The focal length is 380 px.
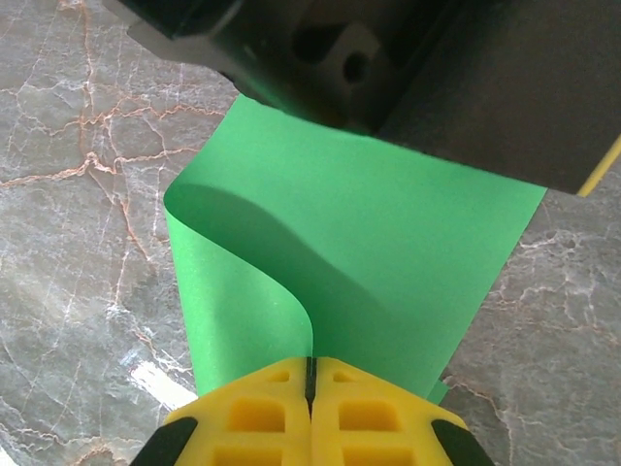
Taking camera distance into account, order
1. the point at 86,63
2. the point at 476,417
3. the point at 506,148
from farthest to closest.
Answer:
1. the point at 86,63
2. the point at 476,417
3. the point at 506,148

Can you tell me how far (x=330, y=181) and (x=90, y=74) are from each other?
101mm

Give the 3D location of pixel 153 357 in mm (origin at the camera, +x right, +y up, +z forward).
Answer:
(-50, -40, 118)

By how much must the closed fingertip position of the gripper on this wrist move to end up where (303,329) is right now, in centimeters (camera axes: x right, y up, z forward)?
(-0.3, 0.8, 1.1)

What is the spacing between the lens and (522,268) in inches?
3.91

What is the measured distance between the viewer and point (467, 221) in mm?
104

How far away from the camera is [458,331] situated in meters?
0.101

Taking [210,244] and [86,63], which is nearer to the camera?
[210,244]

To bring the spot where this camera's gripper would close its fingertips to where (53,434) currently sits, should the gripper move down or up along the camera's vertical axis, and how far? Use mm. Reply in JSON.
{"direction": "down", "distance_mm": 31}

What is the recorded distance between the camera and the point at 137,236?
12.5cm

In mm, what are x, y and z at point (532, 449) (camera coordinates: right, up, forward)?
(54, -54, 93)

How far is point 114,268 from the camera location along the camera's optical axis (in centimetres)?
12.5

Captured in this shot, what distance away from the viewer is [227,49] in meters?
0.033

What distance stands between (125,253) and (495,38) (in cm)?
12.2

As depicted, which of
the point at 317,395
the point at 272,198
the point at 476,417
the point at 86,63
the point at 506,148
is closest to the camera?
the point at 506,148

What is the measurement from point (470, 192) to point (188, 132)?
0.298 feet

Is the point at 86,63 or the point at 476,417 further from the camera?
the point at 86,63

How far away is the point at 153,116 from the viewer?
0.428 ft

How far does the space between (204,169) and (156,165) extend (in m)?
0.018

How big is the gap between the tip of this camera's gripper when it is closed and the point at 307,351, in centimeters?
1.0

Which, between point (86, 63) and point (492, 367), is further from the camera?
point (86, 63)

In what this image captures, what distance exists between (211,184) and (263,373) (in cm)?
6.6

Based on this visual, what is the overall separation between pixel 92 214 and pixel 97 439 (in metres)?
0.073

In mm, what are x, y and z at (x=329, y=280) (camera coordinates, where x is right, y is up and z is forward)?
(4, -15, 110)

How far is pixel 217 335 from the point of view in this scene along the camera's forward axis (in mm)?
108

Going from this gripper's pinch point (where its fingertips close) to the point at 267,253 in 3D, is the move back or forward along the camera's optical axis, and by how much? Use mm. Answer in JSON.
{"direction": "forward", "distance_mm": 21}

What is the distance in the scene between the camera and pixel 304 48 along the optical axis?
0.033 metres
